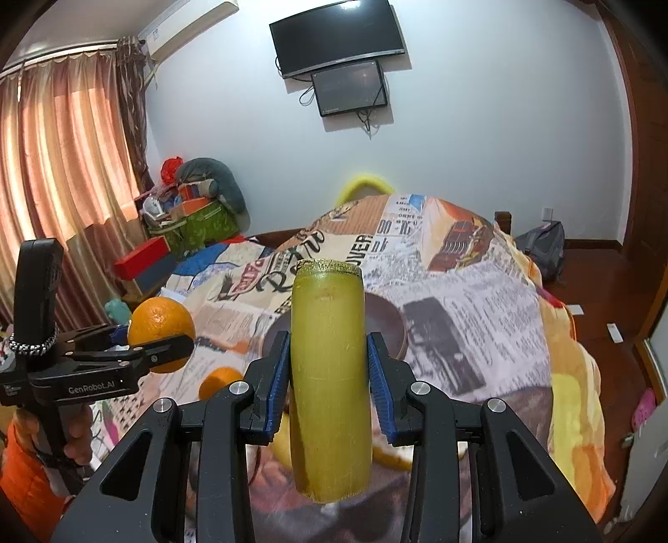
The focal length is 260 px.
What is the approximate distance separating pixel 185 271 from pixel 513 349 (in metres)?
1.169

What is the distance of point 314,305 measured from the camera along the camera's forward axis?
0.350ft

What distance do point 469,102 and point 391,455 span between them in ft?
5.331

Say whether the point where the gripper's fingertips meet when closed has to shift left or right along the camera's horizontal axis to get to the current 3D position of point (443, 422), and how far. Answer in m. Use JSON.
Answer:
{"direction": "right", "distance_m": 0.031}

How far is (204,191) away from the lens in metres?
1.605

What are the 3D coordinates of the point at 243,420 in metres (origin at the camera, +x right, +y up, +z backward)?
(-0.025, -0.042, -0.066)

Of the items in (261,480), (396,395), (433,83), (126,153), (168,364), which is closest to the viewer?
(396,395)

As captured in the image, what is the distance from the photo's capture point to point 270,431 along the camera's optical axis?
0.208ft

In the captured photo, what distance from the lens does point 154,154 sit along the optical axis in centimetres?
173.7

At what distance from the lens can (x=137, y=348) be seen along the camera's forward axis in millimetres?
135

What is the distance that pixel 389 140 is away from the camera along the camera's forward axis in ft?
4.364

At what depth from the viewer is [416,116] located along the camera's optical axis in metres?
1.203

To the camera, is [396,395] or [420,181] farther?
[420,181]

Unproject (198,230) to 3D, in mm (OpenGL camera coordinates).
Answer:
(-837, 307, -1522)

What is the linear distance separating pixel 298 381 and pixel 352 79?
1.528 meters

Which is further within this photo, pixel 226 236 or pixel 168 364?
pixel 226 236

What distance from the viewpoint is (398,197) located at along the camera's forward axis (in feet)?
2.470

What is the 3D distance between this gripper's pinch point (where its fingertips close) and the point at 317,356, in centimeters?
3.3

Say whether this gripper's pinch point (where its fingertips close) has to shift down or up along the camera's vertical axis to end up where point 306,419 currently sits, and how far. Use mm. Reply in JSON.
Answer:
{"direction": "down", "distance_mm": 18}

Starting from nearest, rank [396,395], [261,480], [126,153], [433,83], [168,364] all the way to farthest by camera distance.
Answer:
[396,395] < [168,364] < [261,480] < [433,83] < [126,153]

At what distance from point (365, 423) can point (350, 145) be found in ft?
5.163

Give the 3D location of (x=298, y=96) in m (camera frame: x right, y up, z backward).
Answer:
(-0.170, 1.113, -1.301)

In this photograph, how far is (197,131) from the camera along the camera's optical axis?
1566 millimetres

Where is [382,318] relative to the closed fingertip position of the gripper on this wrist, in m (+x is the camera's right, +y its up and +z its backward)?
(0.076, -0.020, -0.221)

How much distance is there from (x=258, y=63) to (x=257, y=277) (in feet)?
5.123

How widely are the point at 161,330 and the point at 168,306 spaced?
0.077ft

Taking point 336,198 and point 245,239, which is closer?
point 245,239
